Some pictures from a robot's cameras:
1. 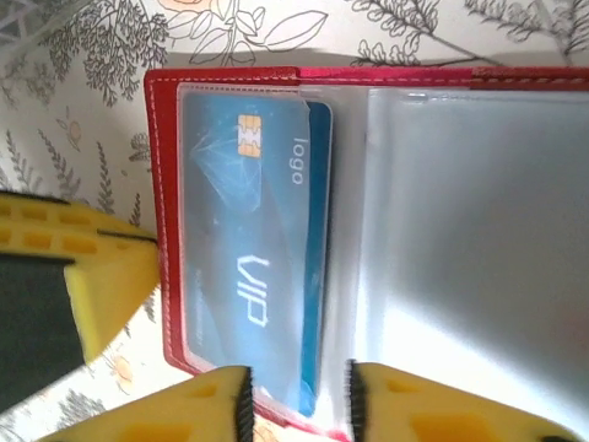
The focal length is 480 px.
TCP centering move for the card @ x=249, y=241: left: 0.5 in, up: 0.2 in
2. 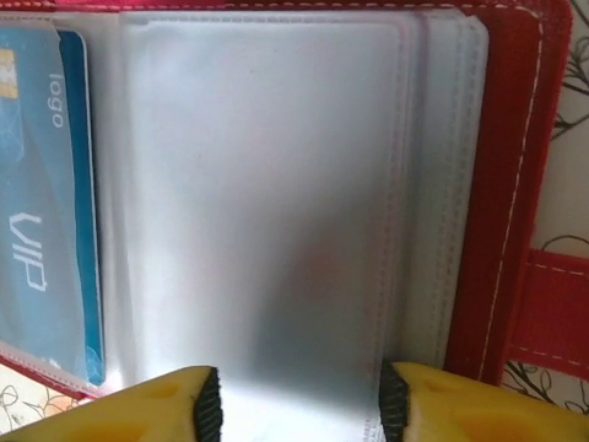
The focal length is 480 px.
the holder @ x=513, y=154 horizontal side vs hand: right
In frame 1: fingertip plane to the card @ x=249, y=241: 1.9 in
